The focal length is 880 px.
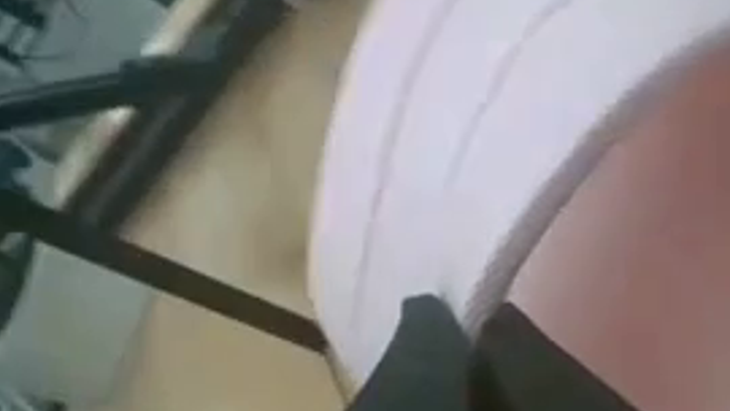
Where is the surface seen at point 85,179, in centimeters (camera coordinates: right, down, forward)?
(-20.8, -1.9, 66.1)

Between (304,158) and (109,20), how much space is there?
5.135ft

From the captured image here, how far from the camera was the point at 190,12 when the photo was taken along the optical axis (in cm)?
66.6

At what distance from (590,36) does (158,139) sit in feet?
1.72

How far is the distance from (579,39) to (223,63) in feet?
1.64

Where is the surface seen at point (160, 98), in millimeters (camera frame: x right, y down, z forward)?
(-135, -71, 589)

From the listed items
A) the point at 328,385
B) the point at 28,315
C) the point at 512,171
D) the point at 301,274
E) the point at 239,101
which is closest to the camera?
the point at 512,171

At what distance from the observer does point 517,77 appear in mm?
106

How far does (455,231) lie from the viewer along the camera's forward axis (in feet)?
0.35

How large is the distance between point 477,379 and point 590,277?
0.175ft

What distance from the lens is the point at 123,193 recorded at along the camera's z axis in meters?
0.61

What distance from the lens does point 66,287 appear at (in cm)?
50.5

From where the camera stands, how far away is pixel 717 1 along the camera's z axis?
0.10 m

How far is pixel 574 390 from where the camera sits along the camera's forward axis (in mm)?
76

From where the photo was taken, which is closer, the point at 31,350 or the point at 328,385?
the point at 328,385

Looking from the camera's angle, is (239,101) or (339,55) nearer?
(339,55)

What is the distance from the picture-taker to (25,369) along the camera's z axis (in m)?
0.50

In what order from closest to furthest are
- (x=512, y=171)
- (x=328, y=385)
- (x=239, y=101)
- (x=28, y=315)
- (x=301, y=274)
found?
1. (x=512, y=171)
2. (x=328, y=385)
3. (x=301, y=274)
4. (x=28, y=315)
5. (x=239, y=101)

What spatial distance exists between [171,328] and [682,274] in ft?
1.34

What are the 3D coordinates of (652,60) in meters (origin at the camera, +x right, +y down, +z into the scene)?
(0.031, -0.016, 0.093)

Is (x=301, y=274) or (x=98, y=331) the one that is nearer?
(x=301, y=274)

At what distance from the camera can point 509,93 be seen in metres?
0.10

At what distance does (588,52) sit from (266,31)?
491mm
